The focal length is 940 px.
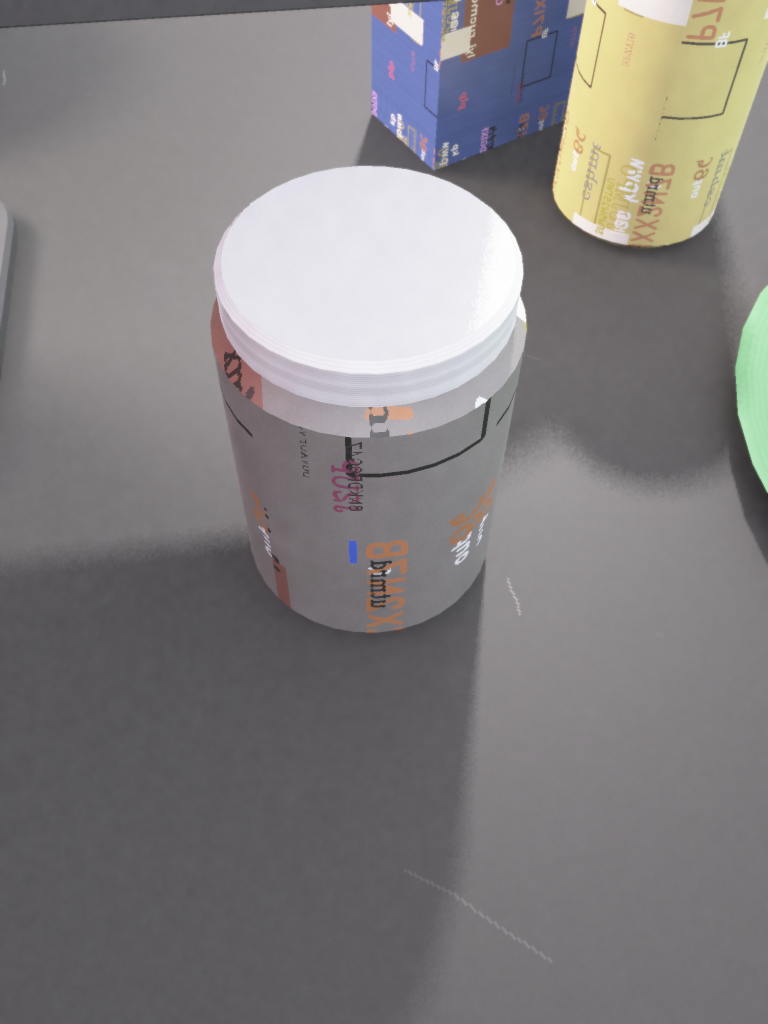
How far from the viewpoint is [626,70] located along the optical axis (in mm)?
353

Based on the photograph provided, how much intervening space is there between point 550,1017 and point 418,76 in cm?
37.4

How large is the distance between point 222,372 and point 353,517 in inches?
1.97

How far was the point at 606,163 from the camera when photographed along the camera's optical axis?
385 millimetres

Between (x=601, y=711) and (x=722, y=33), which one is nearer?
(x=601, y=711)

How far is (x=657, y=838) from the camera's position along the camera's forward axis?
0.268m

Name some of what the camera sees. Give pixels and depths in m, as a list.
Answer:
- jar (368, 388): 0.211 m

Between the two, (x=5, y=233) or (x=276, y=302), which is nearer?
(x=276, y=302)

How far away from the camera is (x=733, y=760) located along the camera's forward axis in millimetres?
281

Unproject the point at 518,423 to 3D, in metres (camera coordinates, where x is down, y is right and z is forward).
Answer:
(-0.034, 0.051, 0.357)

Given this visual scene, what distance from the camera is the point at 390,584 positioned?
27.5cm

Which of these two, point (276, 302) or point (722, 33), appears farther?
point (722, 33)

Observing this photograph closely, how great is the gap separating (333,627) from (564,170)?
0.236 metres

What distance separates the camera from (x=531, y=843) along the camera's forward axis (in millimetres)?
267

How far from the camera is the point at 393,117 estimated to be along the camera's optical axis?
458 mm

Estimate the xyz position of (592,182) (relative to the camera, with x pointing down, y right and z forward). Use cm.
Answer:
(-13.9, 8.8, 39.5)

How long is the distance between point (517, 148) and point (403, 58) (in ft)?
0.232

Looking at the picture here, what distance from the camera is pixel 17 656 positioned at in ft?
0.980
